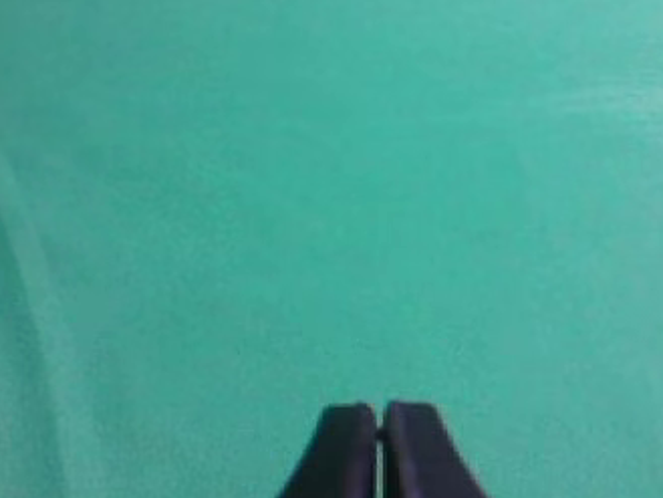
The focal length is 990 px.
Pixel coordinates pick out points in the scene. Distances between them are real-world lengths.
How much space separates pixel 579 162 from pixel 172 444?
0.177 metres

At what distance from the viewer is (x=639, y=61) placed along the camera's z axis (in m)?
0.399

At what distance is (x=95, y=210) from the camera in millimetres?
353

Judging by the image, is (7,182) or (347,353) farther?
(7,182)

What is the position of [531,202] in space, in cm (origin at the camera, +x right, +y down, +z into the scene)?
(7.0, -1.6, 34.2)

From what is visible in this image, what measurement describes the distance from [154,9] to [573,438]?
0.899ft

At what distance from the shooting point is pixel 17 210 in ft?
1.167

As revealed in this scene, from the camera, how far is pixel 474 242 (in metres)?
0.331

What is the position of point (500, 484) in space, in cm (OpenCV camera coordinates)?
(4.5, 6.3, 26.6)

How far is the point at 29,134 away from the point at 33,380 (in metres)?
0.119

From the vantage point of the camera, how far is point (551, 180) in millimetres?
350

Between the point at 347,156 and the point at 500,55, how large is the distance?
88 mm

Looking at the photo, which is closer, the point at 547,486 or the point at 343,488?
the point at 343,488

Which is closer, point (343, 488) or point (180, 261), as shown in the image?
point (343, 488)

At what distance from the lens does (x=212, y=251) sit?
0.335m

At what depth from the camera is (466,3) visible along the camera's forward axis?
43.4 cm

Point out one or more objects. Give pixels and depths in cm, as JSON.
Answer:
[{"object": "bare green bench", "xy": [327, 77], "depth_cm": 40.0}]

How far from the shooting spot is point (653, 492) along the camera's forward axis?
0.262 metres
